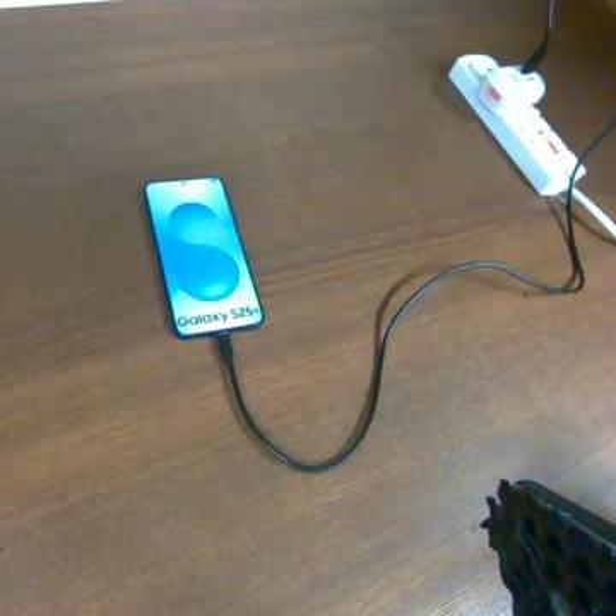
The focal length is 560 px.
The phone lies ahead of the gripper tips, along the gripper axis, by 34.9 centimetres.
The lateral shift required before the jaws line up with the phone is 2.7 centimetres to the left.
